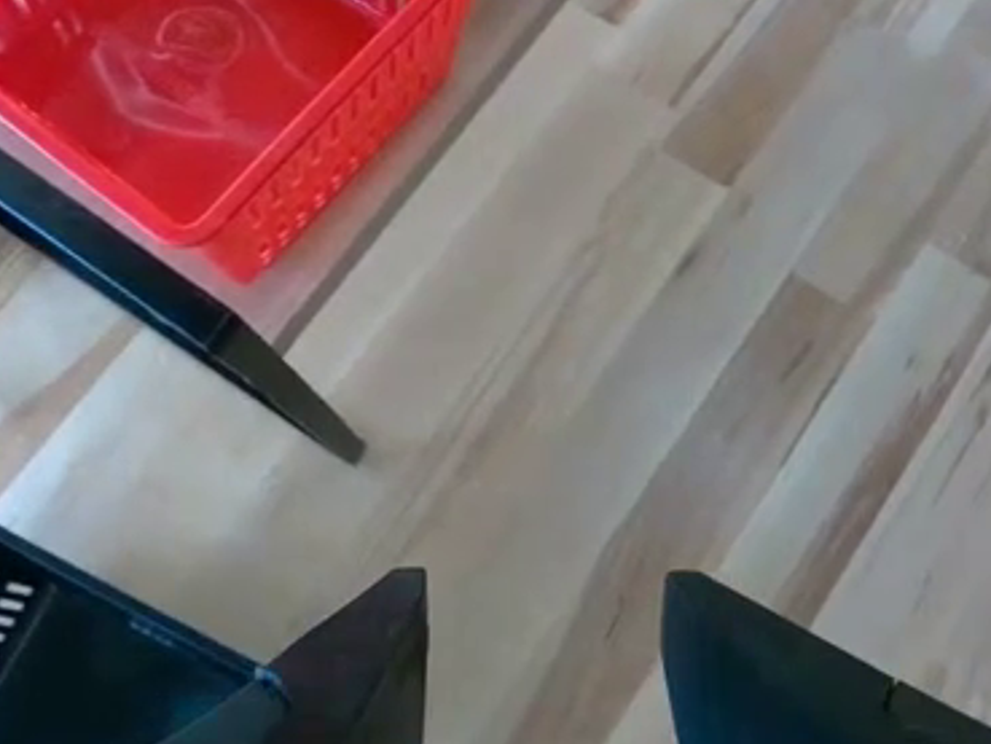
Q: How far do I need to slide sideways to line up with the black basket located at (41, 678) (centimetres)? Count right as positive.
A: -19.0
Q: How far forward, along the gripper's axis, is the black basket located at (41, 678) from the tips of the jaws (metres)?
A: 0.204
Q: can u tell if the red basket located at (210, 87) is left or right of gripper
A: left
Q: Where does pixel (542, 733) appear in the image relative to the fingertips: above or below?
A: below
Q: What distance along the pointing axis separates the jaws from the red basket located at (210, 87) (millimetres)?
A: 176
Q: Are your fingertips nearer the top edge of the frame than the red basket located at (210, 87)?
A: no
